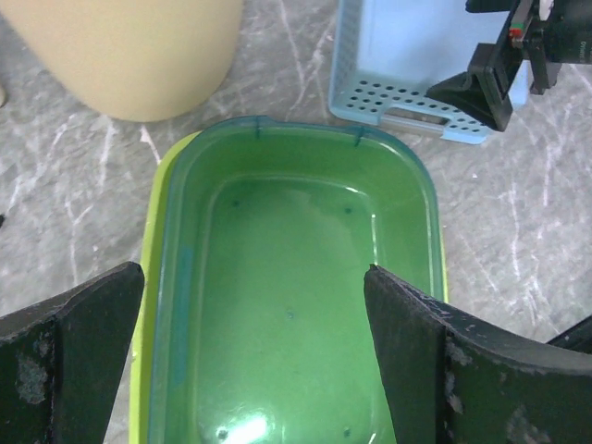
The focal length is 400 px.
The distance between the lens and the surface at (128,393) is 39.1 centimeters.
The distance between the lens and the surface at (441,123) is 50.4 centimeters.
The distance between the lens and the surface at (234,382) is 41.0 centimeters.
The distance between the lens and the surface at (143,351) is 32.7 centimeters.
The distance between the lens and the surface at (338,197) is 46.2 centimeters.
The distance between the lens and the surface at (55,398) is 8.5 centimeters.
